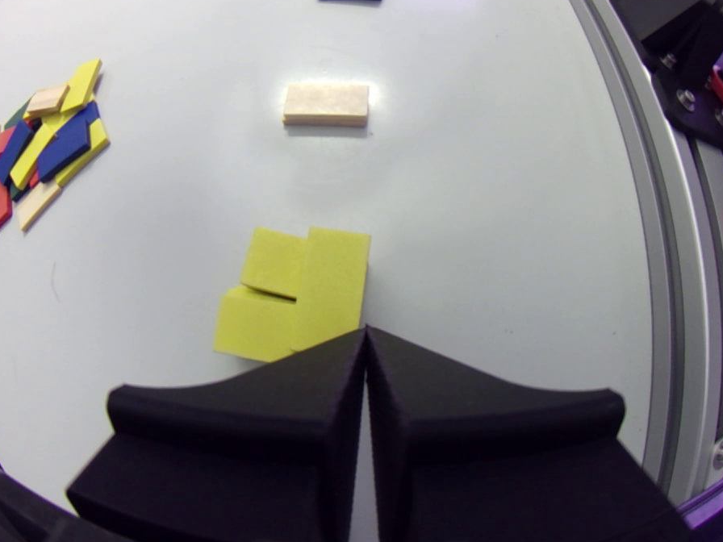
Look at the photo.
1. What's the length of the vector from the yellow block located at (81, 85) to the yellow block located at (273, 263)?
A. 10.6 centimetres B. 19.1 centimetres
B
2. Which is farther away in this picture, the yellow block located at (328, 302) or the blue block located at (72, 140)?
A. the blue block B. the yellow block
A
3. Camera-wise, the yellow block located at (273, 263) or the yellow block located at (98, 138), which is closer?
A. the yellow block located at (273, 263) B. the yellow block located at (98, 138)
A
